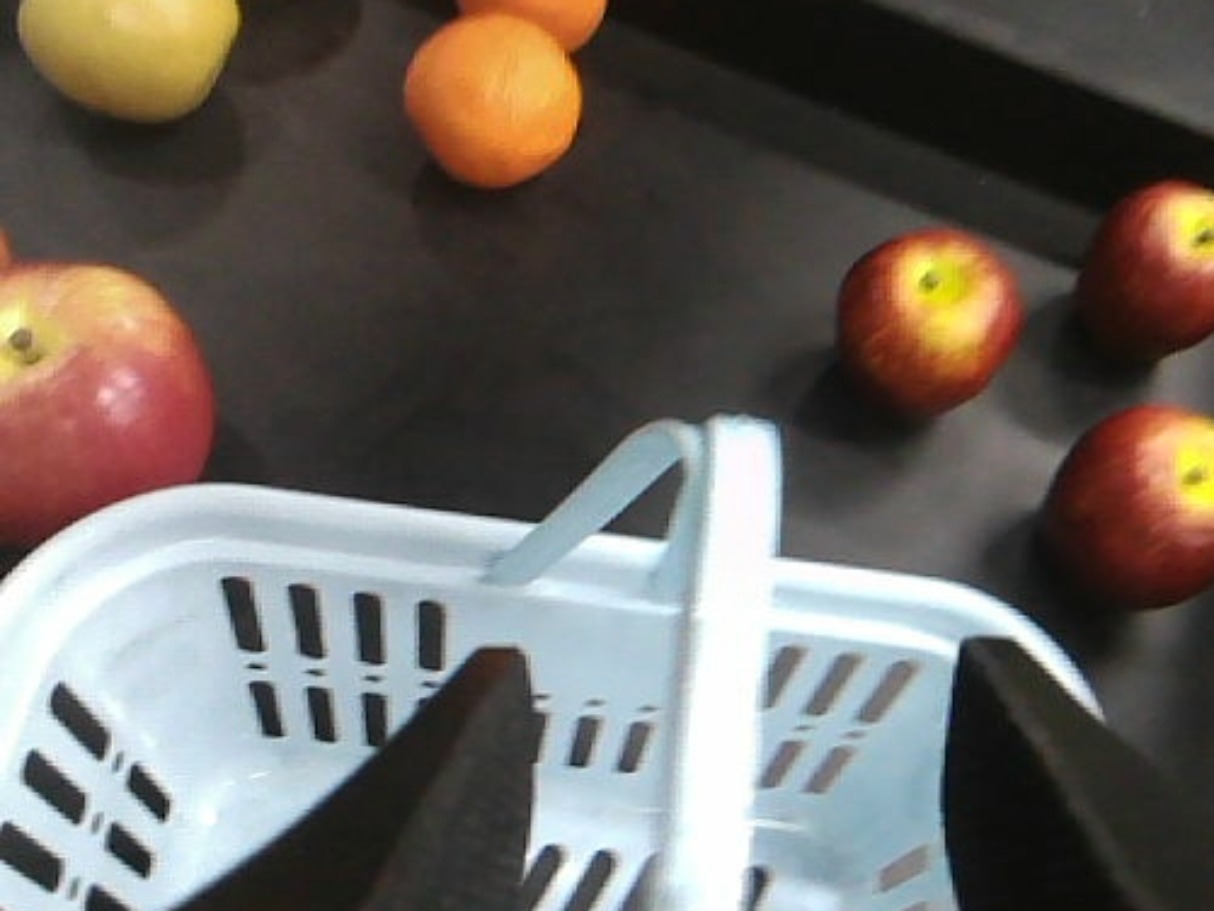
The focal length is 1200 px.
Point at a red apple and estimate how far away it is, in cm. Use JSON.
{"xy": [929, 316], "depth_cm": 49.2}
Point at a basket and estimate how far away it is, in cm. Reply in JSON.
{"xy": [800, 873], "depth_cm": 42.6}
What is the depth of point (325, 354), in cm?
51.3
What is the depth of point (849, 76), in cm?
63.5
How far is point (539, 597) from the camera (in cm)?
32.2
